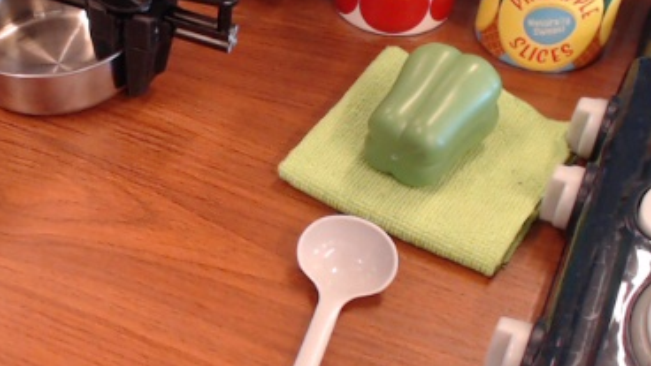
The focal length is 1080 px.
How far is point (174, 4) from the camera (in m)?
0.499
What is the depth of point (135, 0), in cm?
50.5
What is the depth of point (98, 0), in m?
0.500
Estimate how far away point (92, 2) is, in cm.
50.1
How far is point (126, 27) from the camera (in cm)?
52.5
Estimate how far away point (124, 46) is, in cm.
52.9
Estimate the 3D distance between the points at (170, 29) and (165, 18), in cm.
0.9
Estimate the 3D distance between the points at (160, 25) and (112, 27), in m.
0.027
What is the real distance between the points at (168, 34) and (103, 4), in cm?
3.4
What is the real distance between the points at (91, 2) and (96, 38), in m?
0.020
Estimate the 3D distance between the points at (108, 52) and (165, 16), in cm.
3.9
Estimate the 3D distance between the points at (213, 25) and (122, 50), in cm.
5.6
